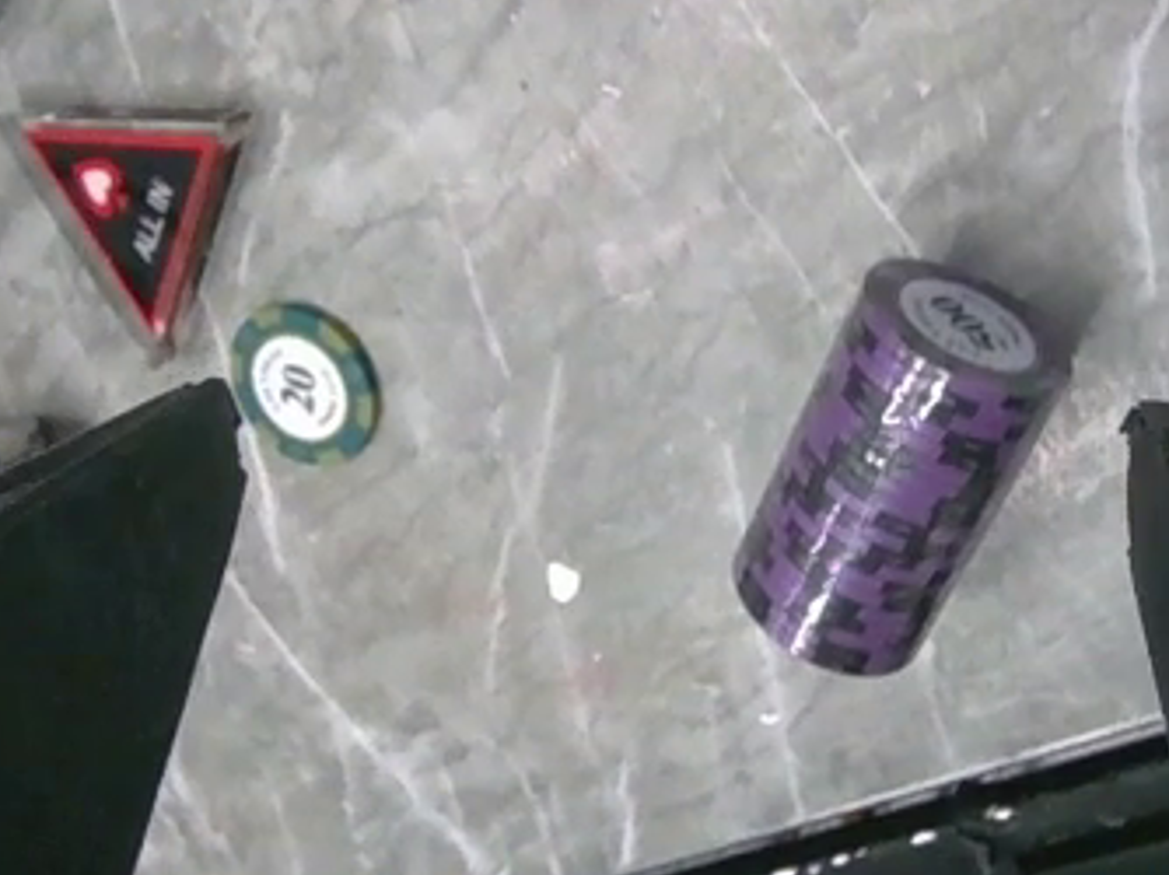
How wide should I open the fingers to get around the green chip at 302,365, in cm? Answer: I'd say 3.9 centimetres.
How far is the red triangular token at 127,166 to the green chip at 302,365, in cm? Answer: About 6.0 centimetres, straight-line.
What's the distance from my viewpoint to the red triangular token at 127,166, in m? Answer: Depth: 0.344 metres.
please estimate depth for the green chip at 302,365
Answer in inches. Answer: Around 13.8 inches.
